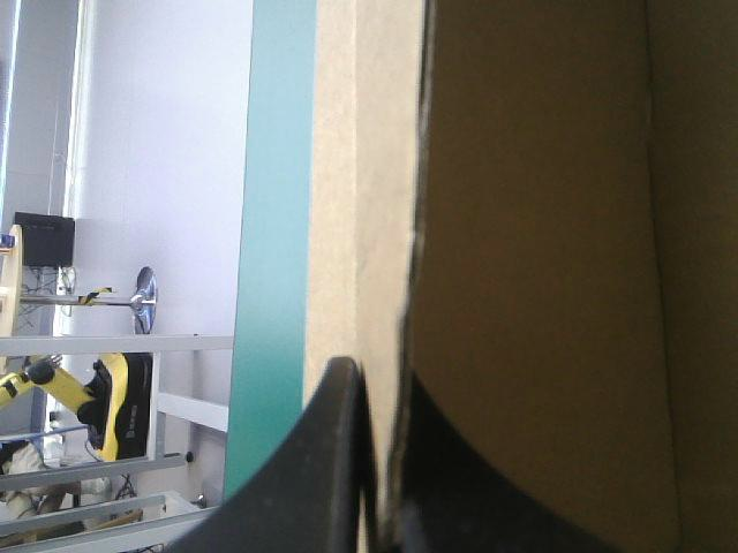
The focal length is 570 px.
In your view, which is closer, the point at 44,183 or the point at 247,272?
the point at 247,272

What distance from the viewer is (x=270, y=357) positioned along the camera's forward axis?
0.438 meters

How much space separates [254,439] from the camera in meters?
0.444

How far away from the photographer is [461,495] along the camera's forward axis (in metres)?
0.069

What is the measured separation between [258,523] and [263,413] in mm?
392

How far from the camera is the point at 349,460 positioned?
0.262 ft

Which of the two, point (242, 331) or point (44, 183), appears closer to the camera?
point (242, 331)

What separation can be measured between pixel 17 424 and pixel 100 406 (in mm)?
996

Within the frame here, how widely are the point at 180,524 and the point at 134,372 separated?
1.741 ft

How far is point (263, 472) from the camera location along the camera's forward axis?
0.076 metres

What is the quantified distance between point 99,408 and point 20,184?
1.955 m

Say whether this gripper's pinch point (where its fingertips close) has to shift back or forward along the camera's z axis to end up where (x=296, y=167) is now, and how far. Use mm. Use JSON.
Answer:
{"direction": "forward", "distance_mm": 313}

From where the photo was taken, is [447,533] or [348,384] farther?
[348,384]

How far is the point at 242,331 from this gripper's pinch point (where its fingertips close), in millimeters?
370

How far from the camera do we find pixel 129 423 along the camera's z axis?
1729 mm

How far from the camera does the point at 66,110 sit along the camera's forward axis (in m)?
3.399

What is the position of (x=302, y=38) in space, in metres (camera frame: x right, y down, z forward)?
(-0.047, -0.162, 0.441)

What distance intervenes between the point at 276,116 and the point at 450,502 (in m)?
0.427

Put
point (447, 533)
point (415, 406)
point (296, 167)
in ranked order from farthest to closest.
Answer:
point (296, 167) → point (415, 406) → point (447, 533)

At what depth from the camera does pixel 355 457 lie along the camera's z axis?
0.087 meters

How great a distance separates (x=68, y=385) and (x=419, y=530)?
2.018 m

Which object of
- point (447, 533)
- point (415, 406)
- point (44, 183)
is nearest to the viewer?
point (447, 533)

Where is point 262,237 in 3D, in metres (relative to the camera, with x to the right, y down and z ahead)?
(-0.082, -0.008, 0.463)

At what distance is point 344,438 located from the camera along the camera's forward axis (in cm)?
8.4

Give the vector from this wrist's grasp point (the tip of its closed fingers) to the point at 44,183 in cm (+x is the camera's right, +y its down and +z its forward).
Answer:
(-183.4, -40.3, 318.9)

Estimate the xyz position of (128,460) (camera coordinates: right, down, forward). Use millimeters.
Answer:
(-716, 648, 1755)
